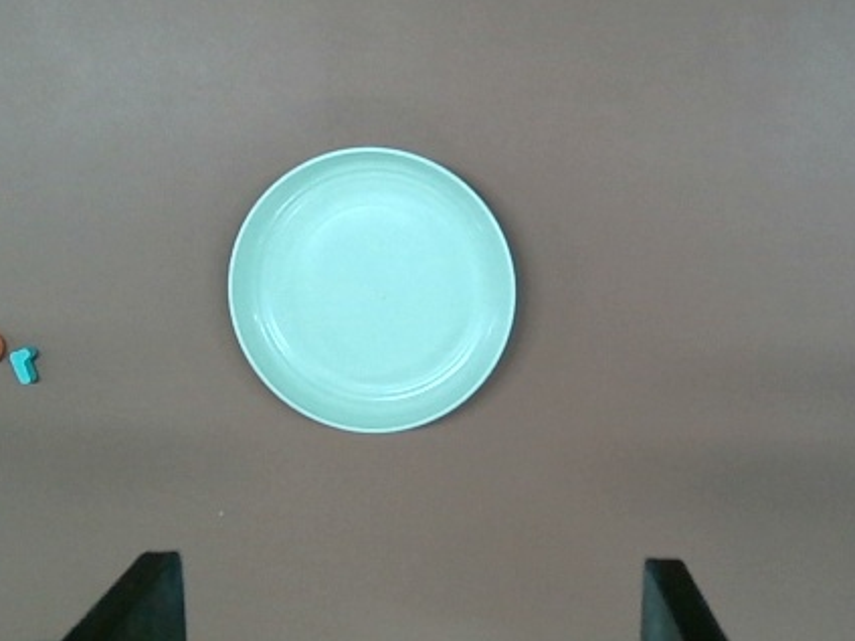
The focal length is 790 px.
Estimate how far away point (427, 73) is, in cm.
54.1
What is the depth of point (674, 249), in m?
0.552
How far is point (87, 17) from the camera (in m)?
0.545
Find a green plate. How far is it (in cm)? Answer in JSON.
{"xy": [370, 267], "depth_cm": 55.6}
